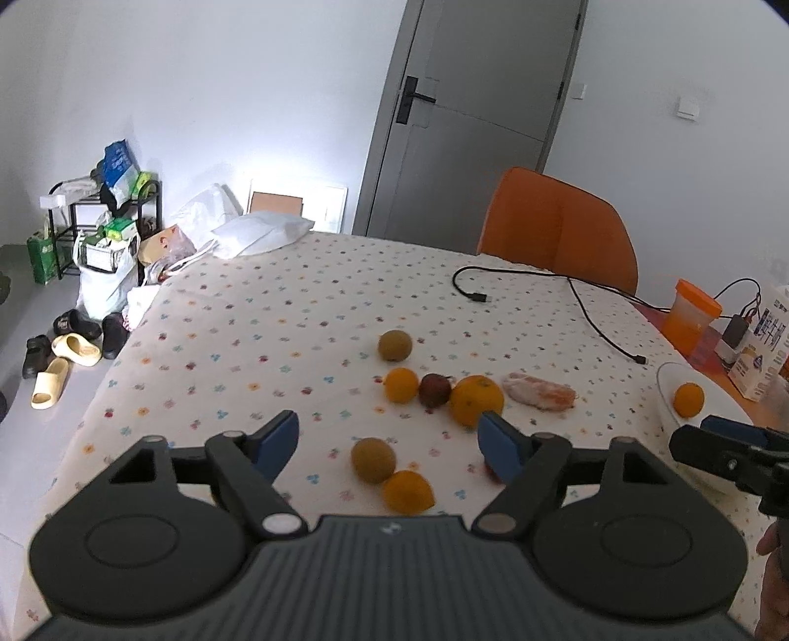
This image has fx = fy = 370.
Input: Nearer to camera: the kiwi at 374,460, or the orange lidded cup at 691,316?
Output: kiwi
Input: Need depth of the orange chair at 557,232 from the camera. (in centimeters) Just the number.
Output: 82.5
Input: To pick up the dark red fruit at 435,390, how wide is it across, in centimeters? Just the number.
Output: 2.4
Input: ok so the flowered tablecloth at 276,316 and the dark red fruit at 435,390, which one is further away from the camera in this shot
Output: flowered tablecloth
